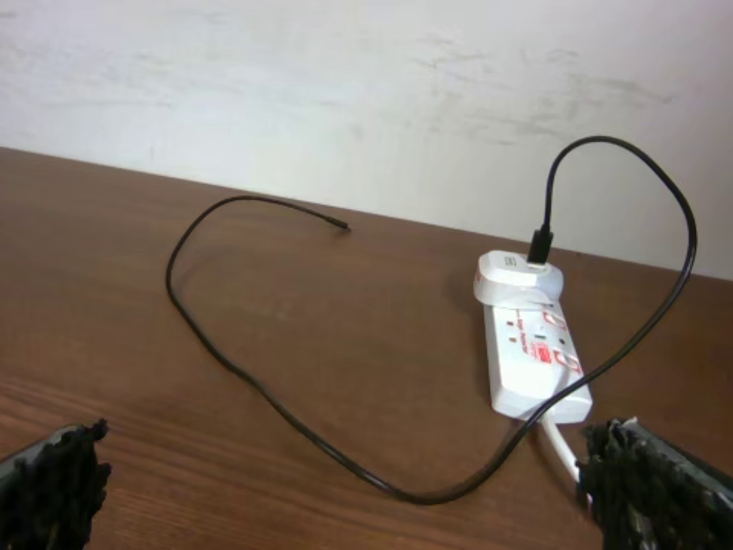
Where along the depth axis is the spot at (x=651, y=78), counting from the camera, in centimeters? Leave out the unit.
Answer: 51.1
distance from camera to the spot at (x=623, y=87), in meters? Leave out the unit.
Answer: 0.519
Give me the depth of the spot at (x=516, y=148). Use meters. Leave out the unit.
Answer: 0.563
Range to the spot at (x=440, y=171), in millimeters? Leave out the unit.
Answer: 588
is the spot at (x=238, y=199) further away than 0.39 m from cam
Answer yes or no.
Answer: Yes.
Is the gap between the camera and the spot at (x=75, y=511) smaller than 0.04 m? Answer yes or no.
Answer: No.
